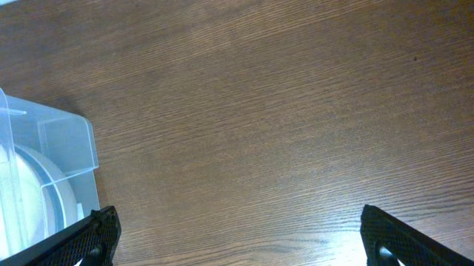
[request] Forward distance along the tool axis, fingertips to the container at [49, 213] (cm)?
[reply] 12.1 centimetres.
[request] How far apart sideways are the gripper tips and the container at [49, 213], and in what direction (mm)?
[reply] Left 197 millimetres.
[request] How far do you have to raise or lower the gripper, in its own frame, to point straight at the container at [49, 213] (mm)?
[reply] Down 113 millimetres.
